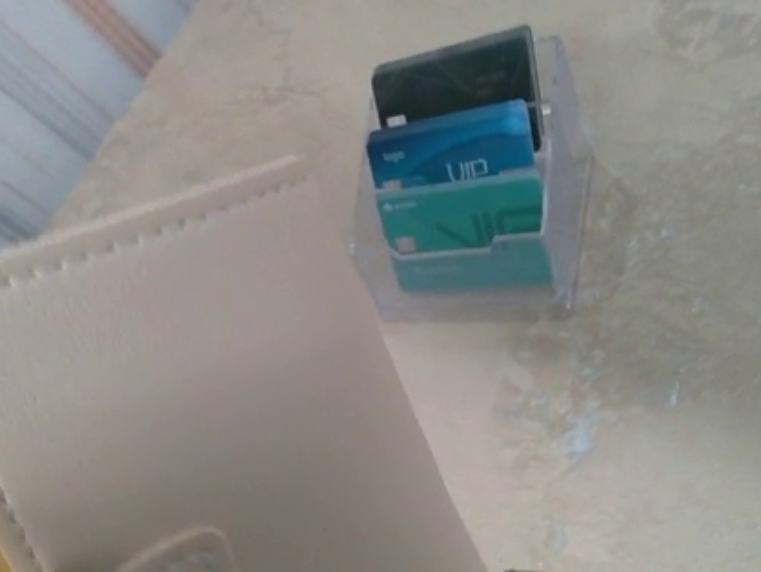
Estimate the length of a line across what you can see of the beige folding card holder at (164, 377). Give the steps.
Real size ≈ 5.7 cm
Edges: (5, 553), (432, 458)
Size in pixels = √((432 - 5)² + (553 - 458)²) = 437 px
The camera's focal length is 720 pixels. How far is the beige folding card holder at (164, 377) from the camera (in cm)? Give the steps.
Depth = focal length × real size / size in pixels = 720 × 5.7 / 437 = 9.4 cm
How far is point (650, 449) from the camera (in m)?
0.298
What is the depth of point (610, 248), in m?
0.346
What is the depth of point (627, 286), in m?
0.333
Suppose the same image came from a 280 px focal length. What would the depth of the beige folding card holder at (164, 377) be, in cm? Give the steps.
Depth = focal length × real size / size in pixels = 280 × 5.7 / 437 = 3.7 cm
